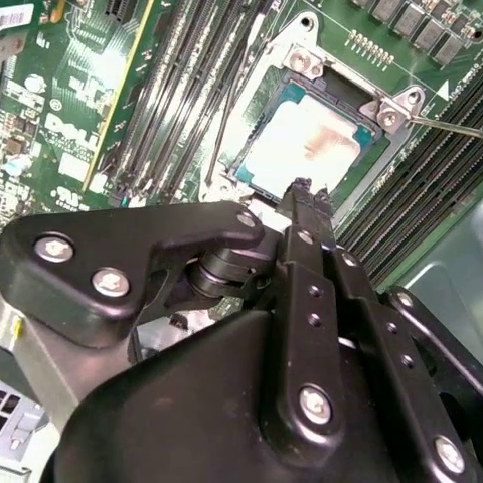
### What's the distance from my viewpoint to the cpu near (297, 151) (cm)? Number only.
18.3

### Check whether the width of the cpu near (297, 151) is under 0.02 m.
No.

